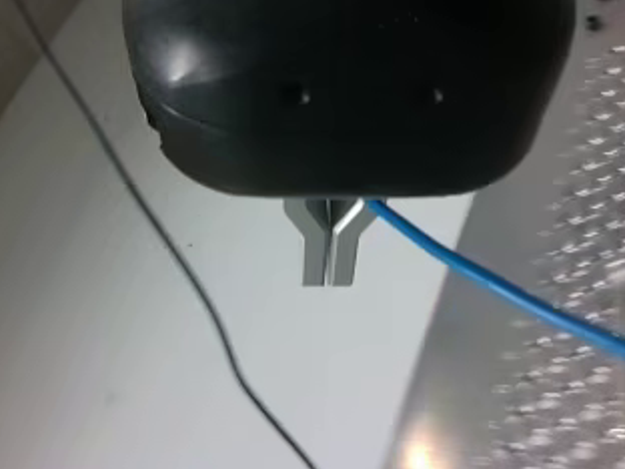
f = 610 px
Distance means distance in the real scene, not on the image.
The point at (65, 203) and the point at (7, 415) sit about 0.65m from each other.
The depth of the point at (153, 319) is 1.41m.
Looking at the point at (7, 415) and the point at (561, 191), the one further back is the point at (7, 415).
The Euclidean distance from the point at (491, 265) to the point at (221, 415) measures 0.95m.
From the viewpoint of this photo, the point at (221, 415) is 1.21m away.
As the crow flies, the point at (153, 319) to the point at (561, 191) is 1.18m.
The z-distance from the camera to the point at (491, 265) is 0.37m.
